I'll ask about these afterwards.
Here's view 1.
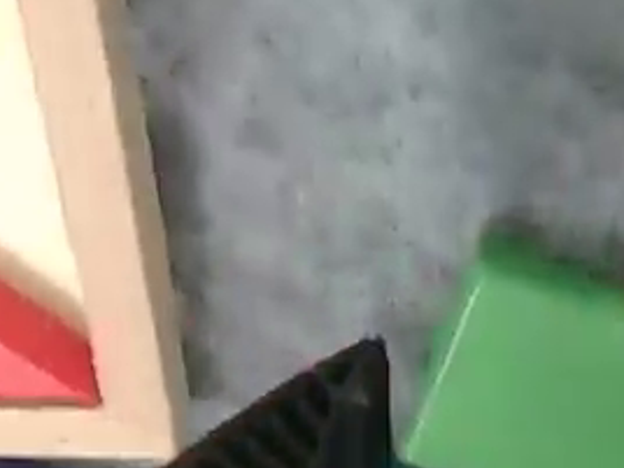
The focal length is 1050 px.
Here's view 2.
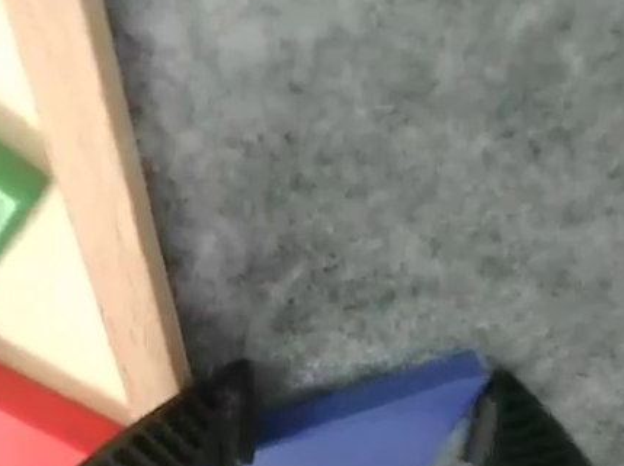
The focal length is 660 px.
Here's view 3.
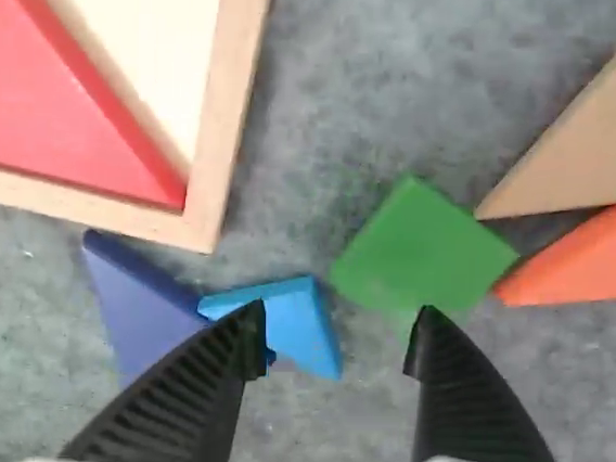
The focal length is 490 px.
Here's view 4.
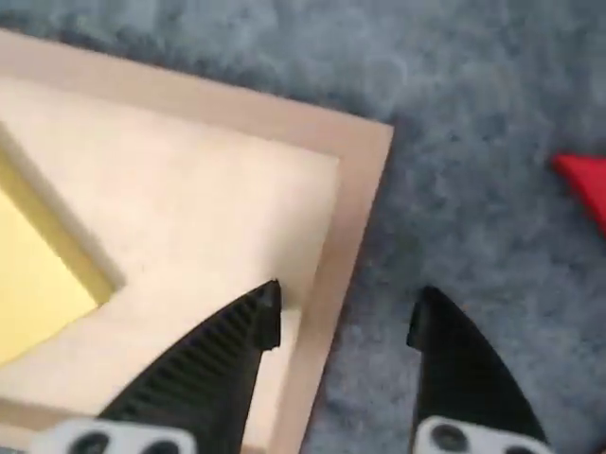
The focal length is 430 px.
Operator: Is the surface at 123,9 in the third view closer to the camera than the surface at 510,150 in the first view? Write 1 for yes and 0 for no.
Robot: 1
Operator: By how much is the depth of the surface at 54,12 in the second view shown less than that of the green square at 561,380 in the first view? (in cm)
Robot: 5.2 centimeters
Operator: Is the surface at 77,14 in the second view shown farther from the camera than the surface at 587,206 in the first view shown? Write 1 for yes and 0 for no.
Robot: 0
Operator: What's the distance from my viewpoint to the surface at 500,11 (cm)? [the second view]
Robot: approx. 9.4 centimeters
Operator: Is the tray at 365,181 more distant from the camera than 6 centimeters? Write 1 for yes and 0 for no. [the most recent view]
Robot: 1
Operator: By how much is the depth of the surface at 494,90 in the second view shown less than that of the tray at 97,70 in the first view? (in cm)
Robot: 3.0 centimeters
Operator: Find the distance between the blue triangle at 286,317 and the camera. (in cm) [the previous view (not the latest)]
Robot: approx. 14.0 centimeters
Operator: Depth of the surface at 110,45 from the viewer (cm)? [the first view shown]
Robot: approx. 12.9 centimeters
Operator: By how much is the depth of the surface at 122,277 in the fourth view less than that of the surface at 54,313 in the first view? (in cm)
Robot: 2.6 centimeters
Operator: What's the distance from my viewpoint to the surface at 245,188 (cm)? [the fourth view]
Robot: approx. 12.0 centimeters
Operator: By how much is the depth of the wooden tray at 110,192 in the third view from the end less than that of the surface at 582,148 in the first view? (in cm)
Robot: 3.3 centimeters
